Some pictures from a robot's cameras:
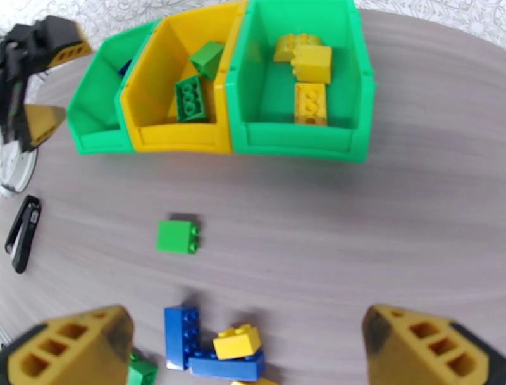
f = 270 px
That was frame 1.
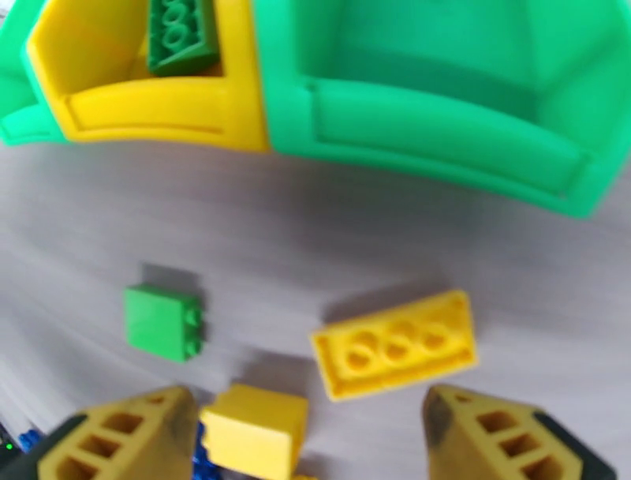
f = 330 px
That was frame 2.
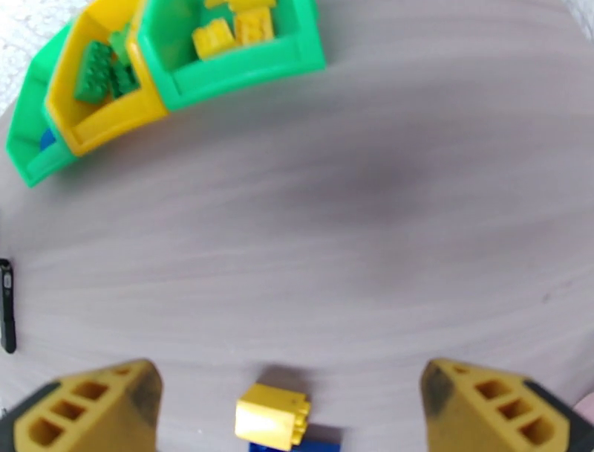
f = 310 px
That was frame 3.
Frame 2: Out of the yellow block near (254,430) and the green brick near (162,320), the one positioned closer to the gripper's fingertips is the yellow block.
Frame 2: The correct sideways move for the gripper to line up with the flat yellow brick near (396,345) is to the right.
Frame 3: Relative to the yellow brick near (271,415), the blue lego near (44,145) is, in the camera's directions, 27.7 centimetres left, 21.1 centimetres up and 9.0 centimetres forward.
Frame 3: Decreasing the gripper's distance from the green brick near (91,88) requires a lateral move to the left.
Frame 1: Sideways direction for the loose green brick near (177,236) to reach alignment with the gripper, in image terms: right.
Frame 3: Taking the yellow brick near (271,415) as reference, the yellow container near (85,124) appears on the left side in the photo.
